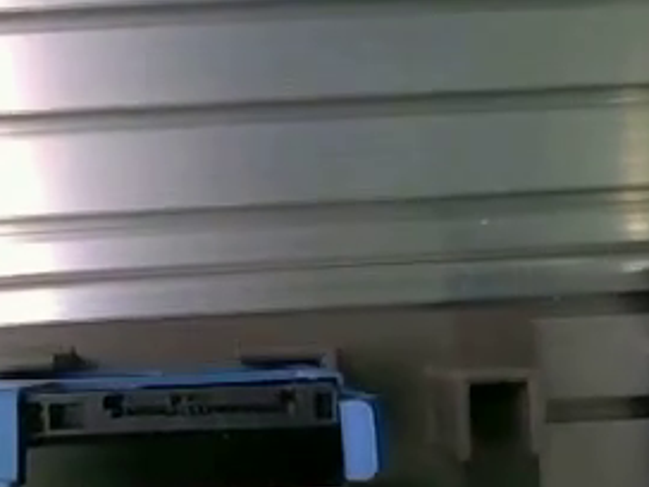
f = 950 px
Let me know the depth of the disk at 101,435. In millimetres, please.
194 mm or so.
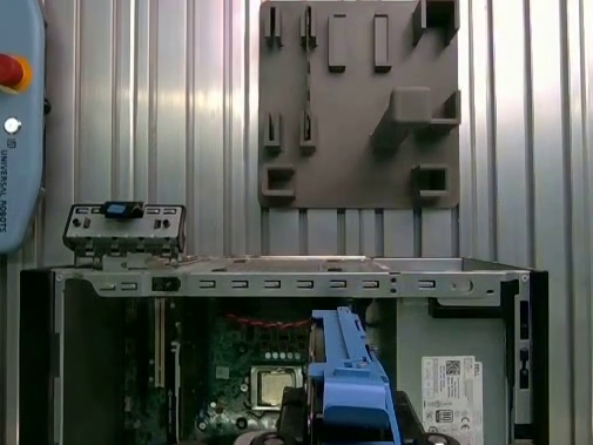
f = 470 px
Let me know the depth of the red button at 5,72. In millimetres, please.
440 mm or so.
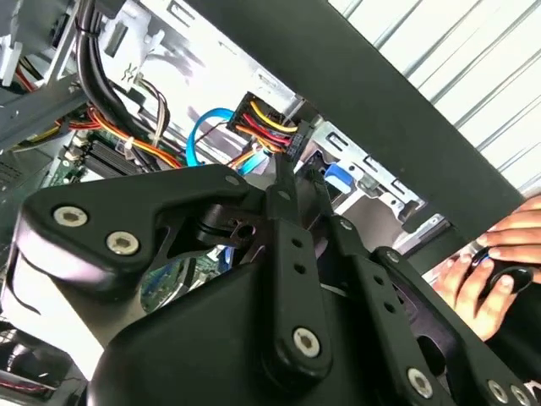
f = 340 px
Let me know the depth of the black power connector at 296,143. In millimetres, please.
155 mm or so.
